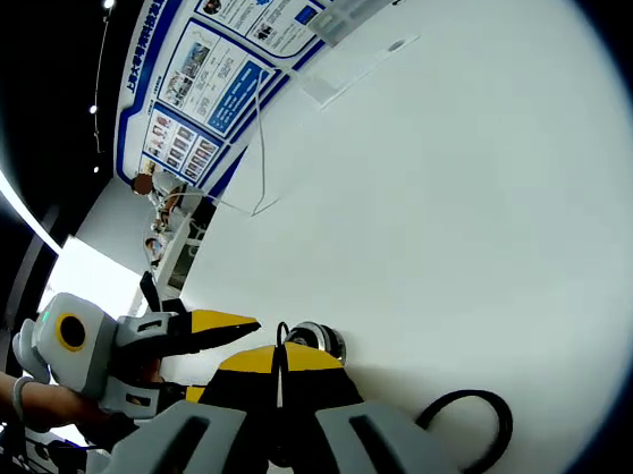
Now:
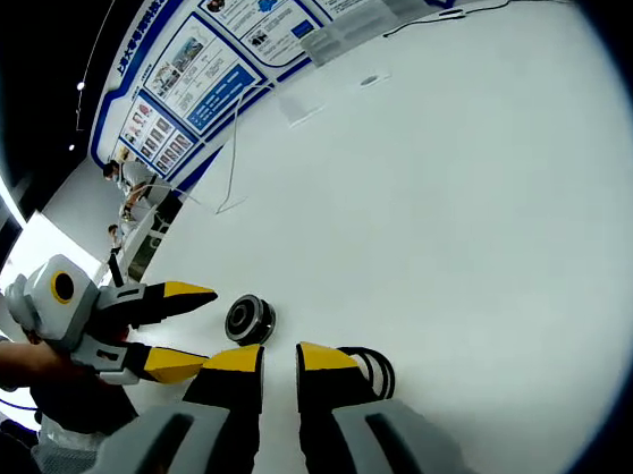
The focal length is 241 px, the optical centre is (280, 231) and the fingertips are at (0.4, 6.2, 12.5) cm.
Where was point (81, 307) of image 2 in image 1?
[97, 350]
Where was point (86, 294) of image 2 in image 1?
[101, 333]
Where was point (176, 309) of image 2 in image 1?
[210, 341]
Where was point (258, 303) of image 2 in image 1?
[320, 332]
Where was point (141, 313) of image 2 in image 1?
[168, 348]
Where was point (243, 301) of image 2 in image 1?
[299, 330]
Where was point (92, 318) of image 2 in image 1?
[114, 356]
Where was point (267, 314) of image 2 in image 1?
[335, 346]
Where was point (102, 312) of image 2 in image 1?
[124, 349]
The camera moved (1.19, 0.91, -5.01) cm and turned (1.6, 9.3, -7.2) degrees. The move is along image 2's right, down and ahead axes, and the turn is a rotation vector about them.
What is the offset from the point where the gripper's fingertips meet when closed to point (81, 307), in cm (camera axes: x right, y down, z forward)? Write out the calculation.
Same point in image 1: (97, 350)
Lens distortion: large, but it has little effect on this depth
Corrected for the turn = (97, 350) rotated by (-1.6, -9.3, 7.2) degrees = (5, 348)
Shift in x = 5 - 81 = -76 px
Pixels from centre = 5 - 280 = -275 px
Depth = (focal length * move right - pixels from centre * move ahead) / shift = (241 * 1.19 - (-275) * (-5.01)) / (-76) = (286.79 - 1377.75) / (-76) = -1090.96 / (-76) = 14.4 cm
Right of the camera ~ -16.8 cm
Down from the camera ~ 6.4 cm
From the fingertips = (right, down, depth) - fingertips = (-16.8, 6.4, 14.4) - (0.4, 6.2, 12.5) = (-17.2, 0.2, 1.9) cm
Would closing now pinch that exact spot? no
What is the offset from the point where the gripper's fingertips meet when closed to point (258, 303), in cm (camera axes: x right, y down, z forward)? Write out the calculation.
Same point in image 1: (320, 332)
Lens distortion: too large to triangulate
Depth by eye ~ 17.8 cm
Right of the camera ~ -1.7 cm
Down from the camera ~ 5.5 cm
From the fingertips = (right, down, depth) - fingertips = (-1.7, 5.5, 17.8) - (0.4, 6.2, 12.5) = (-2.1, -0.7, 5.3) cm
Would closing now pinch that exact spot? no
